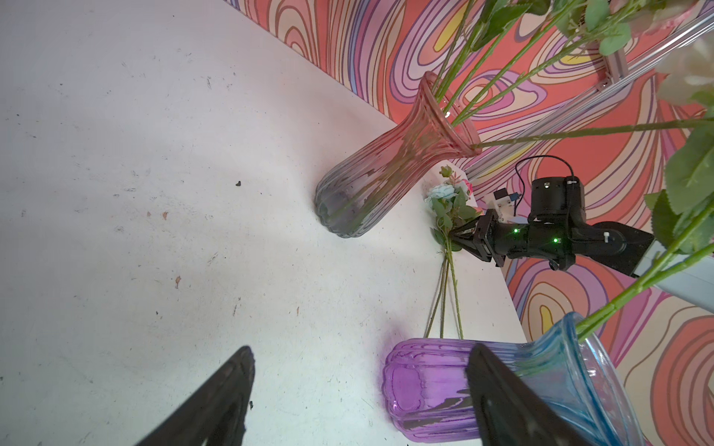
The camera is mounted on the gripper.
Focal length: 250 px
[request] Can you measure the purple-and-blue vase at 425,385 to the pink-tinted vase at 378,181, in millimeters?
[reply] The distance is about 222 millimeters.
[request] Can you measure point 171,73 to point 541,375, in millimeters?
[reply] The distance is about 496 millimeters.
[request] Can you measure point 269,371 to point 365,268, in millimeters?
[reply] The distance is about 186 millimeters.
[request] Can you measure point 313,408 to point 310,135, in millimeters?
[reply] The distance is about 370 millimeters.
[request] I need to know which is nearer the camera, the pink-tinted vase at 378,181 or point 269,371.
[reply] Pretty sure it's point 269,371.
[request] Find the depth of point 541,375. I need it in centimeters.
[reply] Depth: 20.4 centimeters.
